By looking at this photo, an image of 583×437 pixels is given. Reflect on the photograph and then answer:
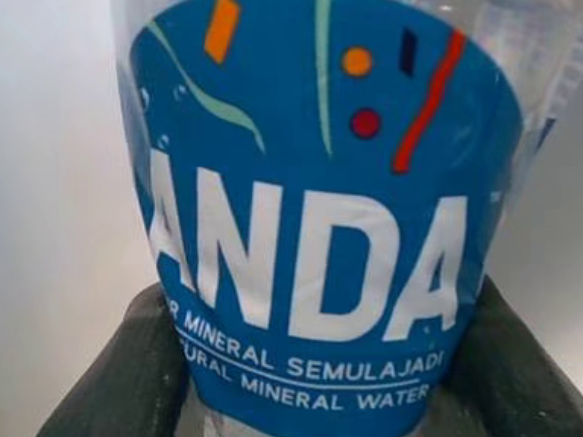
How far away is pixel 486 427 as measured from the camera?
0.212 ft

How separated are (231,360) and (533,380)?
3.2 centimetres

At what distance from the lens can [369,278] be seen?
0.062m

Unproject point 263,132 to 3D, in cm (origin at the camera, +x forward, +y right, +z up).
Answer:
(5.8, -0.3, 0.8)

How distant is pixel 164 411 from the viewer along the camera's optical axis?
0.208ft

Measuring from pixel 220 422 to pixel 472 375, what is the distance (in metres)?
0.030

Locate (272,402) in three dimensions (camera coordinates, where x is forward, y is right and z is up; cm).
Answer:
(6.8, -0.2, -2.1)

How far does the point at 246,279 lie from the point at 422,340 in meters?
0.020

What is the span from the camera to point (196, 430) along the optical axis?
0.235 feet

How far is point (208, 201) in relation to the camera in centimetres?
6.2

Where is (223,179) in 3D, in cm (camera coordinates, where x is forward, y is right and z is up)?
(6.1, -0.7, 0.4)

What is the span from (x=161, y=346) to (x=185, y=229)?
0.015 m

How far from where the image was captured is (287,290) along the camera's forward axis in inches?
2.46

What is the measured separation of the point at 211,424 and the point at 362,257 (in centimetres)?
3.0

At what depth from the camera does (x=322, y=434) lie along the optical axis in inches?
2.73

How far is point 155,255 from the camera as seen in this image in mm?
70

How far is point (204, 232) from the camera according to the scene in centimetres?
6.4
